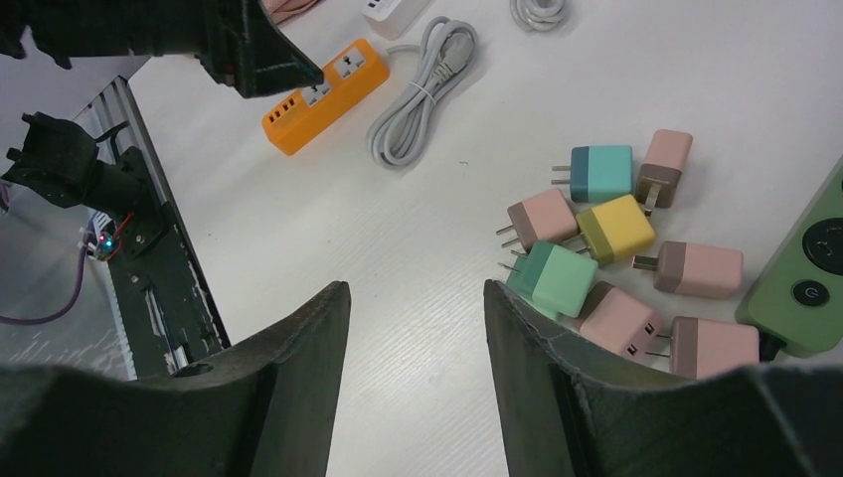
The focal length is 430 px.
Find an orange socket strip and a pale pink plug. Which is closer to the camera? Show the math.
Orange socket strip: at (314, 106), depth ≈ 48.6 cm
Pale pink plug: at (618, 323), depth ≈ 28.3 cm
Comparison: 28.3 < 48.6
Closer to the camera: pale pink plug
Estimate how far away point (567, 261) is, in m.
0.294
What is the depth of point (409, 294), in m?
0.391
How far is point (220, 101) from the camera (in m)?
0.613
